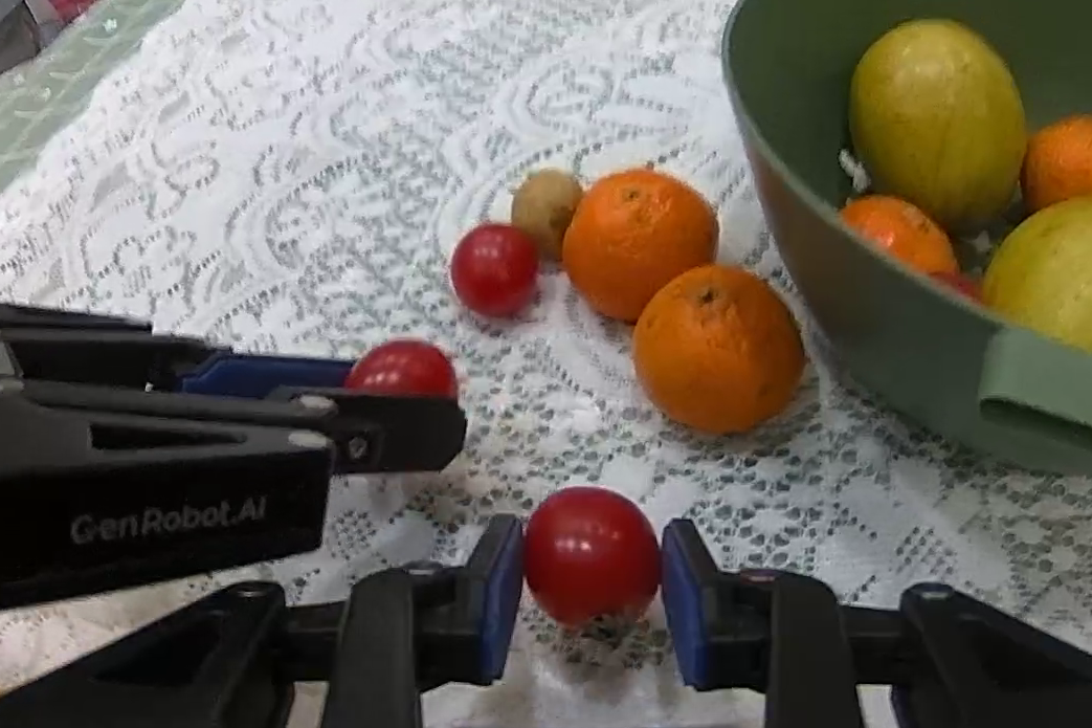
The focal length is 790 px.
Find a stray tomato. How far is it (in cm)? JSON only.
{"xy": [399, 367], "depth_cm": 18.8}
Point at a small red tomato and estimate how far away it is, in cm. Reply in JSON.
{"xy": [592, 546], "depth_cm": 13.7}
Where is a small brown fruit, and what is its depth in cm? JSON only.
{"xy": [544, 205], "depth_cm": 24.7}
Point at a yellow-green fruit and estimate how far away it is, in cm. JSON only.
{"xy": [934, 97], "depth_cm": 20.6}
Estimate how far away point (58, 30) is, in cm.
177.0
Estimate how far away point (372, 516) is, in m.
0.211
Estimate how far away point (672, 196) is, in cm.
22.1
